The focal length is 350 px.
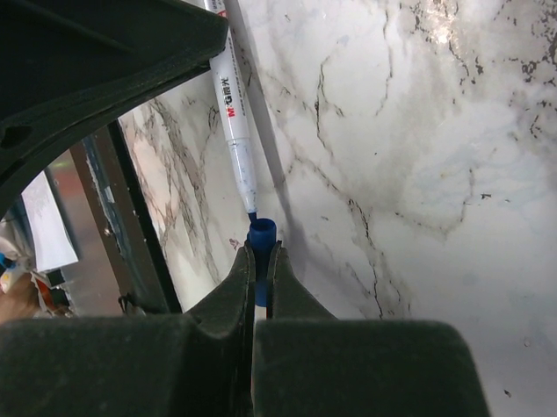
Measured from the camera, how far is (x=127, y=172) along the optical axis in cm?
29.9

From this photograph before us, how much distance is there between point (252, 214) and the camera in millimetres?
140

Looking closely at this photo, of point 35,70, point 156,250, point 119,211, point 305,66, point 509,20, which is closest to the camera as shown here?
point 509,20

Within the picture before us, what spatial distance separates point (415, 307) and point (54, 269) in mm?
758

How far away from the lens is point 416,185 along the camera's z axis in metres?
0.107

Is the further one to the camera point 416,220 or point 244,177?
point 244,177

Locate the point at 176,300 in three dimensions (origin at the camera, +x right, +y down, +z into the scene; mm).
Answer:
(-88, 80, 298)

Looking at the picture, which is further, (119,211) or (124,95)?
(119,211)

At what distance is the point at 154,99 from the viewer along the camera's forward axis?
0.700 feet

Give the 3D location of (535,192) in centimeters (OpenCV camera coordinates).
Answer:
(6.5, -0.4, 8.5)

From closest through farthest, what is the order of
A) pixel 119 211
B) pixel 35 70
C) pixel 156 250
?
pixel 35 70, pixel 156 250, pixel 119 211

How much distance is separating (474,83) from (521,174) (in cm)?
2.6

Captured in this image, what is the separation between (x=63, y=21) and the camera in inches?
4.10

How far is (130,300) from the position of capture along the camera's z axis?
0.368 m

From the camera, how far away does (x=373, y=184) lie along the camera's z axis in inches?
4.68

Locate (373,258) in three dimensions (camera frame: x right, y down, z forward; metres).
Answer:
(0.036, 0.019, 0.128)

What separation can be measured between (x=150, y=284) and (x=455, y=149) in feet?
0.973

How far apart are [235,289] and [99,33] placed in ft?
0.301

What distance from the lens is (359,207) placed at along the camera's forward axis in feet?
0.413

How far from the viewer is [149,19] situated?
0.119 m

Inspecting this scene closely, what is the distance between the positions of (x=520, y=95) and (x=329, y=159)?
6.2cm

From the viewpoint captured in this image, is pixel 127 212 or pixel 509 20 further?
pixel 127 212

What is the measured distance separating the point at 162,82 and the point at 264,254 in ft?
0.242
